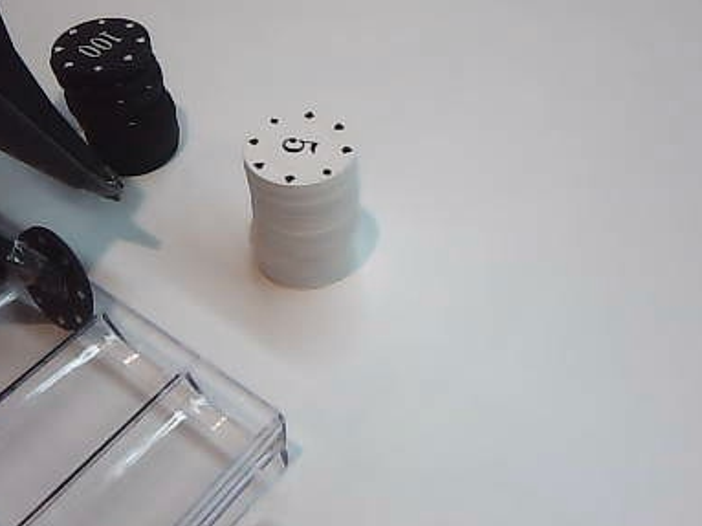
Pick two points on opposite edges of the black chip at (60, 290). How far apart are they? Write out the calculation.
Physical span ≈ 3.8 cm
Edges: (29, 227), (79, 327)
Span in the image = sqrt((79 - 29)^2 + (327 - 227)^2) = 112 px
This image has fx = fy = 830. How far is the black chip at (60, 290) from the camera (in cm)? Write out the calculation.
Depth = focal length * physical span / span in the image = 830 * 3.8 / 112 = 28.2 cm
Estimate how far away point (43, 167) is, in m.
0.301
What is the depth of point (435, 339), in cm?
29.0
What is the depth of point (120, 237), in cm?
33.2
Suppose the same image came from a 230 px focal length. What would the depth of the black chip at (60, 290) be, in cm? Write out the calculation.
Depth = focal length * physical span / span in the image = 230 * 3.8 / 112 = 7.8 cm
